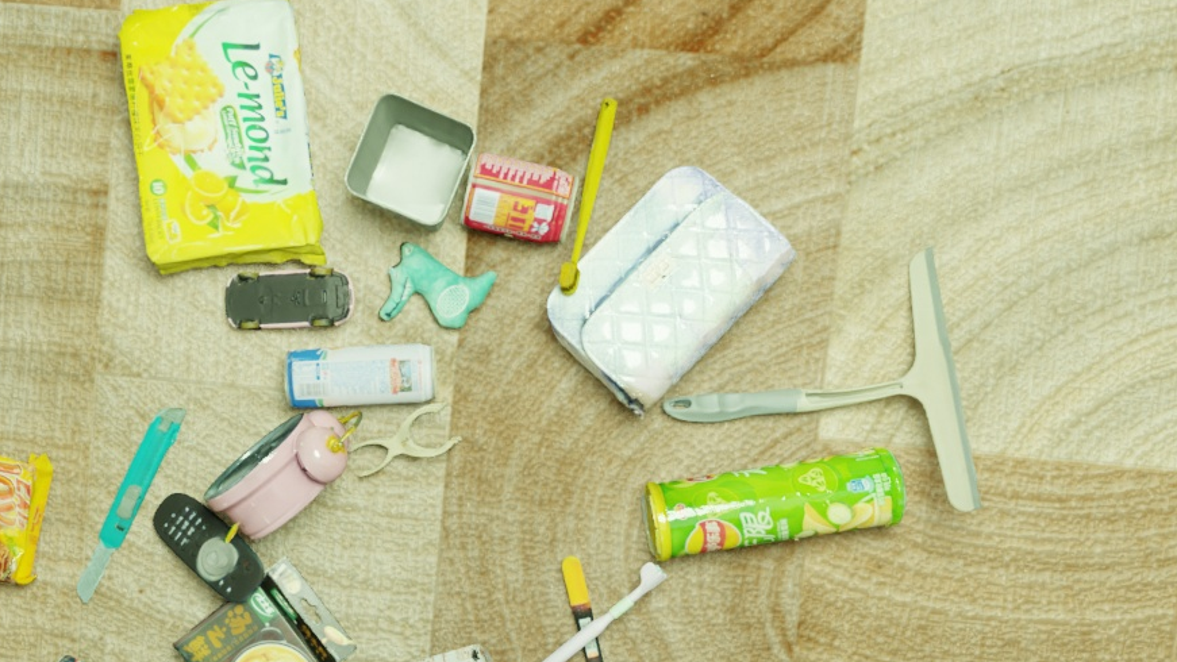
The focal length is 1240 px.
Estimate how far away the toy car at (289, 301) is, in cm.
112.6
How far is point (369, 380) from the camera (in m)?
1.091
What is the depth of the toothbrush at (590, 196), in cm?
108.1
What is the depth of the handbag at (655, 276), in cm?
107.7
